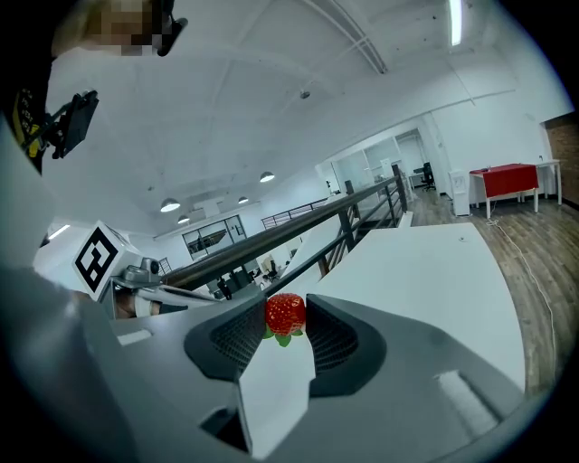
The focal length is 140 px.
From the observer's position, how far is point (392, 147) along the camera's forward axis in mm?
3700

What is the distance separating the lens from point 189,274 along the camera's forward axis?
14.08 inches

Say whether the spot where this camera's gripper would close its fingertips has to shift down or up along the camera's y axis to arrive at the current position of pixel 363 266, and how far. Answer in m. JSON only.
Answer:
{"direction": "down", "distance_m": 0.097}

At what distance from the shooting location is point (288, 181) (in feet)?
17.832

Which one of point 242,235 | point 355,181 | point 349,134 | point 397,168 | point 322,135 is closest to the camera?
point 397,168

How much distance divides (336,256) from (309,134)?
147.13 inches

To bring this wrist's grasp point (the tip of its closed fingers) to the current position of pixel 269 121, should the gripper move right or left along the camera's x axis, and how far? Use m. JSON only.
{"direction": "left", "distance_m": 0.533}

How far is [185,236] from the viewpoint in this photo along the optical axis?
5.764 m

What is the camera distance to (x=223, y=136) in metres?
2.931

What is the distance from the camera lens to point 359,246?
0.679m

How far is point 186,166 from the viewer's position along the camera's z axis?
10.967ft

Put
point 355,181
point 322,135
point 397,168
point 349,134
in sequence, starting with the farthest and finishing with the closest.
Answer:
1. point 355,181
2. point 322,135
3. point 349,134
4. point 397,168

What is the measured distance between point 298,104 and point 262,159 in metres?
2.596

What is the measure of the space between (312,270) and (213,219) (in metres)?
5.483

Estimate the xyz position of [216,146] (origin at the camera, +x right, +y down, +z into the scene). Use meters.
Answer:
(-2.033, -2.305, 3.198)

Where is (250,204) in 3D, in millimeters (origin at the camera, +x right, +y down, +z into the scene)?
(-1972, -1229, 6614)

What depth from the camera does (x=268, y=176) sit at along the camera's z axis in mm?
4184

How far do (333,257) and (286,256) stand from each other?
5.846 m

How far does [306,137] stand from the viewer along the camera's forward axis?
12.773 ft

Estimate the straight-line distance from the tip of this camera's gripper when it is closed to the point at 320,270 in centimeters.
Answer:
292.0

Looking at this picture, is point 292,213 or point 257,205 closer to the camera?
point 292,213

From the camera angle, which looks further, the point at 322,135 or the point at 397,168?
the point at 322,135

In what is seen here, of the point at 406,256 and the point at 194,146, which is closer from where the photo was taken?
the point at 406,256

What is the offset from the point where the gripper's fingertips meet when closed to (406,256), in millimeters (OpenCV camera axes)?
(467, 54, 326)

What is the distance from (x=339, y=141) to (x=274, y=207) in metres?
4.299

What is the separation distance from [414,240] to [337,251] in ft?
8.995

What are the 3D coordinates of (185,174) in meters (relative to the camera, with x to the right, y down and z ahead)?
(-3.418, -1.796, 3.682)
